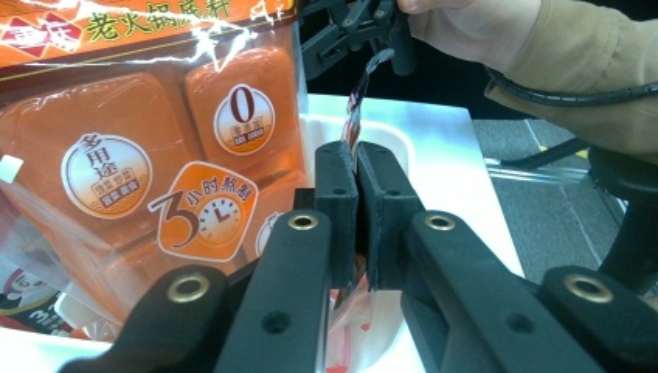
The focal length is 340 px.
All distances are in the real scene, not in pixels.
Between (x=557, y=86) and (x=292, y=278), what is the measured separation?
31.7cm

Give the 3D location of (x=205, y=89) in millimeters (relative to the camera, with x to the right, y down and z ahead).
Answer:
(-56, -44, 153)

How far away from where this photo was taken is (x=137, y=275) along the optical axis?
0.161 metres

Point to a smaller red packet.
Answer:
(357,106)

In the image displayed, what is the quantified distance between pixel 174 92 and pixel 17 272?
12.1 cm

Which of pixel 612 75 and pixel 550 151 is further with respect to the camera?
pixel 550 151

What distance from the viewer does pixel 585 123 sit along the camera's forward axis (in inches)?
11.95

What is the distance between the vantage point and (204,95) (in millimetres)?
153

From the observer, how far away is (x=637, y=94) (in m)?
0.270

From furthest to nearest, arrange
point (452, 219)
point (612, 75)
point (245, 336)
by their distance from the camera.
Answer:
point (612, 75) → point (452, 219) → point (245, 336)

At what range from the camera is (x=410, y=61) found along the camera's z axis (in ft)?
1.018

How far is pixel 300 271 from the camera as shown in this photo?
6.4 cm

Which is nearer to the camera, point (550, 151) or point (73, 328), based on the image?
point (73, 328)

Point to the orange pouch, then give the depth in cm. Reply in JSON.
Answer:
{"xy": [146, 156], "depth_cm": 14.6}

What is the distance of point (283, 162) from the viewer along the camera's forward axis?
0.200 meters

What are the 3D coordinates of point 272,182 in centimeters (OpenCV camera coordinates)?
(-3.3, -0.2, 19.8)

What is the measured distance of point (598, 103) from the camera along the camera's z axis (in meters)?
0.281

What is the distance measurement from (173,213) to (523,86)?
0.302m

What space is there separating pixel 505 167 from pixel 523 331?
1.417 meters
